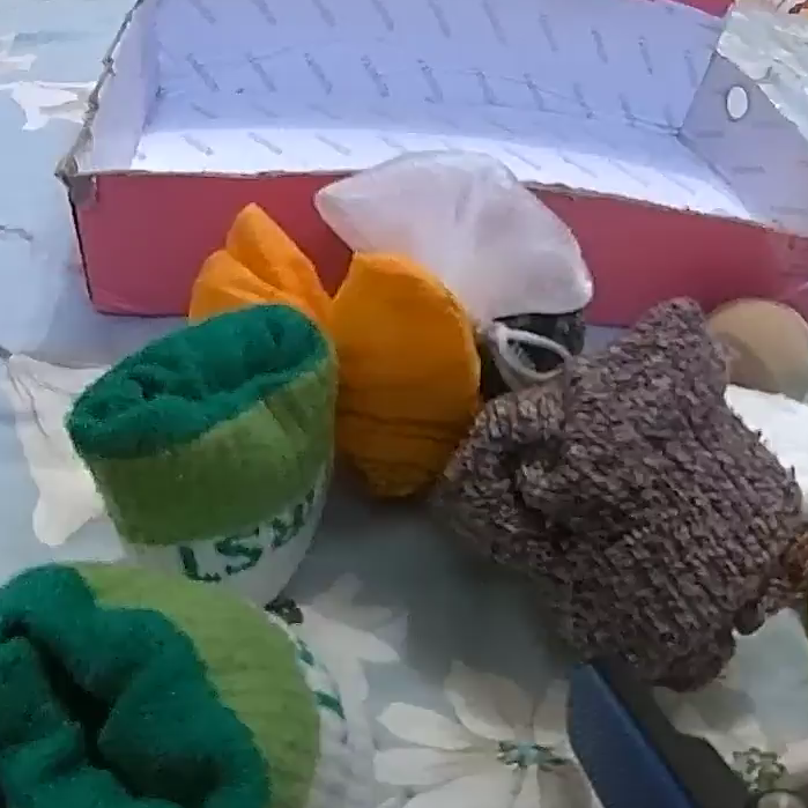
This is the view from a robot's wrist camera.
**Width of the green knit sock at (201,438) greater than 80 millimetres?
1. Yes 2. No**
2. No

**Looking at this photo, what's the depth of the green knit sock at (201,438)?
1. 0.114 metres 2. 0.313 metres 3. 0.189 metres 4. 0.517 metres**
1. 0.114 metres

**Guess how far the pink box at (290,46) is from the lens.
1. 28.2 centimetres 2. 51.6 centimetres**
1. 28.2 centimetres

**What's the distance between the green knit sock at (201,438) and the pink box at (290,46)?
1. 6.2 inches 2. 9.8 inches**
2. 9.8 inches

